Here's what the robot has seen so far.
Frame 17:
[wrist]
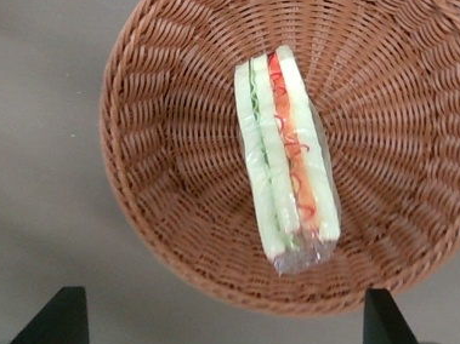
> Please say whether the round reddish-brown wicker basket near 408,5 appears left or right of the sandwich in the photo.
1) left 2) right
2)
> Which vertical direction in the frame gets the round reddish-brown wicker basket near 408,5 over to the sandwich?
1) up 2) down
2)
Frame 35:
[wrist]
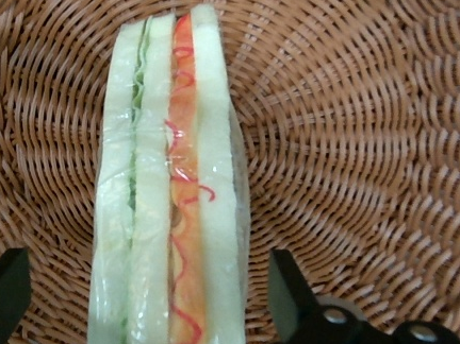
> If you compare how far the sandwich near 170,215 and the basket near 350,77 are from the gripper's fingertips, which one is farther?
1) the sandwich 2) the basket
2)
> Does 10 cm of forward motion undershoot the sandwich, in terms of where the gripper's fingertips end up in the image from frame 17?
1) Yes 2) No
1)
